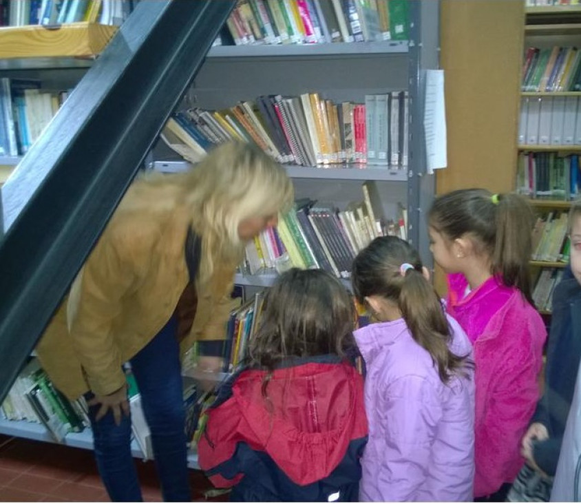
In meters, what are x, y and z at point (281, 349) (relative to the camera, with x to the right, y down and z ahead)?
(-0.02, 0.22, 1.27)

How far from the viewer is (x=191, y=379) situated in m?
2.31

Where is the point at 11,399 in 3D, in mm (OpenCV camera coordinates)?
(-1135, 600, 2330)

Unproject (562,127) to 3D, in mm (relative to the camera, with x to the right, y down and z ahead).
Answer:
(1467, -669, 3088)

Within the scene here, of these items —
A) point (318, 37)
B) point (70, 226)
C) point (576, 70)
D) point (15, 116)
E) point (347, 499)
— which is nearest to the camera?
point (70, 226)

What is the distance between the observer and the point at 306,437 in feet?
4.11

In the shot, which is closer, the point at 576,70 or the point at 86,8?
the point at 86,8

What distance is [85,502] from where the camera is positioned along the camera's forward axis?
2051mm

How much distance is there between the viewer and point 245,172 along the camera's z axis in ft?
3.75

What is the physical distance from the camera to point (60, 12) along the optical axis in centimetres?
212

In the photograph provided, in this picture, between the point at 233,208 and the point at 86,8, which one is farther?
the point at 86,8

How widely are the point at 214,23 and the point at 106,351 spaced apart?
817mm

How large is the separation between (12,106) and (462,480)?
2.01 m

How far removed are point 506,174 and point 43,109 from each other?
67.1 inches

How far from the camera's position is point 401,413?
1167 mm

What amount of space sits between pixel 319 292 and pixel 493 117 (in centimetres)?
102

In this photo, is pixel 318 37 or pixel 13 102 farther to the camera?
pixel 13 102

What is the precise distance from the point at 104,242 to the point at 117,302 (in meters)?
0.16

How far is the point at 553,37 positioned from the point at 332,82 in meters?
1.76

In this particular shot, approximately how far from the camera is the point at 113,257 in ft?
3.69

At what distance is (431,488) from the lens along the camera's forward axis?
126cm

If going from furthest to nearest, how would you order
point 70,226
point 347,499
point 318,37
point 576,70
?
point 576,70, point 318,37, point 347,499, point 70,226

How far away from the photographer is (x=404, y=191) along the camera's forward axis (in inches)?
84.8
